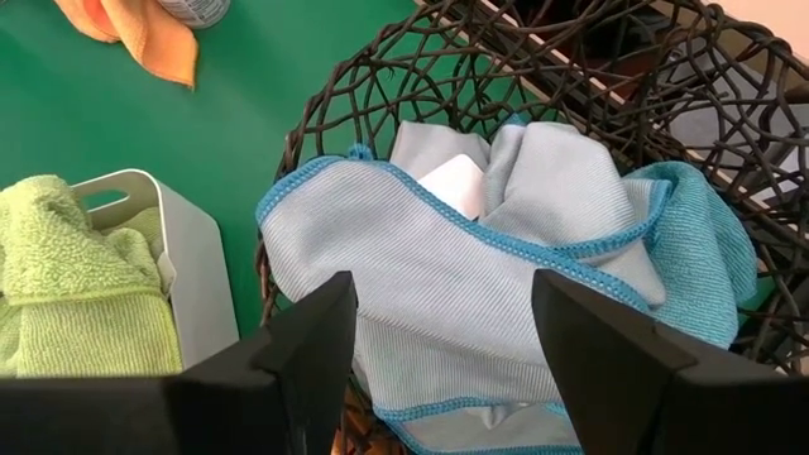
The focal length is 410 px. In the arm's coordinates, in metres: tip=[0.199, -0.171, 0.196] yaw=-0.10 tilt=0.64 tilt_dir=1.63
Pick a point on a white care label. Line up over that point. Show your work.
White care label: at (453, 182)
Spot straight below the gripper: (447, 310)
Error right in the picture ≈ 0.004 m
Error up in the picture ≈ 0.067 m
Picture right, in the arm's axes = (cos(yaw), sin(yaw)) = (cos(-0.10), sin(-0.10)) = (0.995, -0.100)
Picture up, in the arm's axes = (-sin(yaw), cos(yaw)) = (0.100, 0.995)
Move = error right · picture right + error up · picture up = 0.004 · (0.995, -0.100) + 0.067 · (0.100, 0.995) = (0.011, 0.066) m
New position = tip + move = (0.199, -0.171) + (0.011, 0.066) = (0.210, -0.105) m
Length of the move = √(0.011² + 0.066²) = 0.067 m
Lined up already (within 0.02 m)? 0.067 ≥ 0.02, so no
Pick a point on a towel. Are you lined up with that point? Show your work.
Towel: at (133, 23)
Spot straight below the gripper: (447, 310)
Error right in the picture ≈ -0.250 m
Error up in the picture ≈ 0.236 m
Picture right, in the arm's axes = (cos(yaw), sin(yaw)) = (cos(-0.10), sin(-0.10)) = (0.995, -0.100)
Picture up, in the arm's axes = (-sin(yaw), cos(yaw)) = (0.100, 0.995)
Move = error right · picture right + error up · picture up = -0.250 · (0.995, -0.100) + 0.236 · (0.100, 0.995) = (-0.225, 0.260) m
New position = tip + move = (0.199, -0.171) + (-0.225, 0.260) = (-0.026, 0.089) m
Length of the move = √((-0.225)² + 0.260²) = 0.344 m
Lined up (within 0.02 m)? 0.344 ≥ 0.02, so no
